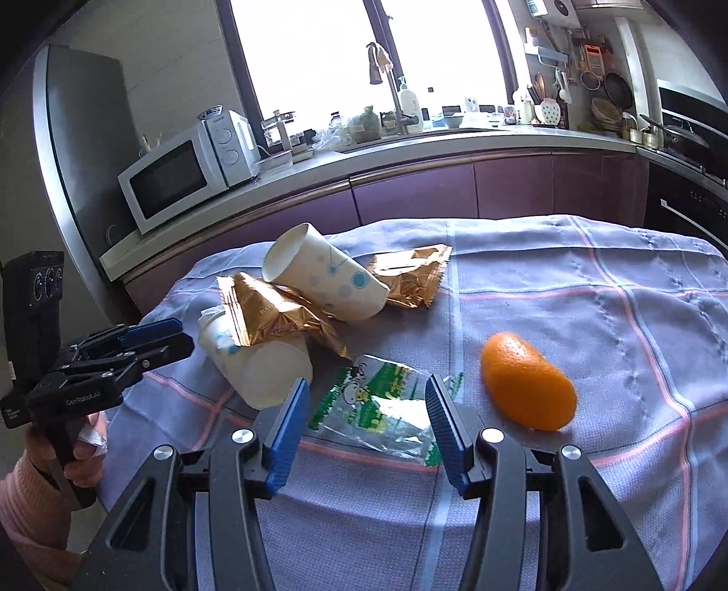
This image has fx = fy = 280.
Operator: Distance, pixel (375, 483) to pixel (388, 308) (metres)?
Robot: It's about 0.148 m.
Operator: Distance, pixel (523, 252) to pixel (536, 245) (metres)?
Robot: It's about 0.021 m.
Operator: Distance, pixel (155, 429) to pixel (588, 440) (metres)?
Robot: It's about 0.325 m.
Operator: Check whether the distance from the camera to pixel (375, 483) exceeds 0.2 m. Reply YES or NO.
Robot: NO
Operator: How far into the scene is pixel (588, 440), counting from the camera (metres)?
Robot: I'd estimate 0.108 m.
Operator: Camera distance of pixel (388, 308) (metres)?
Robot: I'd say 0.243 m.
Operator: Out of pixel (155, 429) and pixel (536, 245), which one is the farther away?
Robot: Pixel (536, 245), it's more distant.
